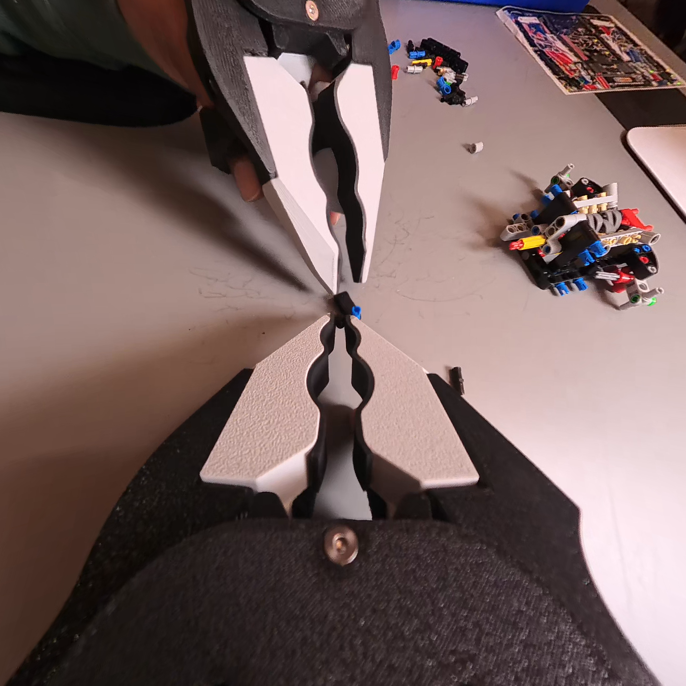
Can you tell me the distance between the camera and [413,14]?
0.332 meters

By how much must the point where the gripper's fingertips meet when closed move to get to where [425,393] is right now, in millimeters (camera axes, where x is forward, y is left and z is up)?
(-66, -25, -30)

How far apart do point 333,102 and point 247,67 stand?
1.57 inches

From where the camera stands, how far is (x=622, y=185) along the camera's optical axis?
0.861 ft

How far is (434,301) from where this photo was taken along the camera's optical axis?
18.9 centimetres

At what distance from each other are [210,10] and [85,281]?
14.2 cm

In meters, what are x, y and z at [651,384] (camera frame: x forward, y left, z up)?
(0.187, -0.200, -0.027)

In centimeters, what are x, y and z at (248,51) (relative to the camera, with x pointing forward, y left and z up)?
(10.9, 3.6, 11.1)

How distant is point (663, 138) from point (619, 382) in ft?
0.983

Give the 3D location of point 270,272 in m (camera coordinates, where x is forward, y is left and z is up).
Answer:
(0.180, 0.045, 0.044)

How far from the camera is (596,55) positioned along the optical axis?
0.354m

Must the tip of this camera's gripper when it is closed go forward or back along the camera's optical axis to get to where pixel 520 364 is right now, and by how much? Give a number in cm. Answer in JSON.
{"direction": "forward", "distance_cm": 2.7}

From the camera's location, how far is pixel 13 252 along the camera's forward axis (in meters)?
0.162

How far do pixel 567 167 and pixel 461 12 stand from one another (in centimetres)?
29.8

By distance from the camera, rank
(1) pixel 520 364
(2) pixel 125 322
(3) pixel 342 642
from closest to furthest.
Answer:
1. (3) pixel 342 642
2. (2) pixel 125 322
3. (1) pixel 520 364

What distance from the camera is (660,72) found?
0.361 meters

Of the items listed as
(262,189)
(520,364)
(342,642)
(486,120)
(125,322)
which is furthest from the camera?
(486,120)

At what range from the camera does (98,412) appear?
13.8 cm

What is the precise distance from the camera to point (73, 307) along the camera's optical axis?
6.13 inches

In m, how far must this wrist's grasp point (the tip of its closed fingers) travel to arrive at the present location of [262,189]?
0.071

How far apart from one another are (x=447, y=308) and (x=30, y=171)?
281mm

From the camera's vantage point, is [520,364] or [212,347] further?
[520,364]

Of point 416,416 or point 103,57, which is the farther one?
point 103,57

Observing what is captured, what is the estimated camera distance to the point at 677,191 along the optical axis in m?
0.263

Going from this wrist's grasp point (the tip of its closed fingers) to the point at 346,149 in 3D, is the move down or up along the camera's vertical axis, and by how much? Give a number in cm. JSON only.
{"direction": "up", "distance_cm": 8.3}

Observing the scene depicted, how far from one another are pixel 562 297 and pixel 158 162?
300 millimetres

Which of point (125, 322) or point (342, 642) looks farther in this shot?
point (125, 322)
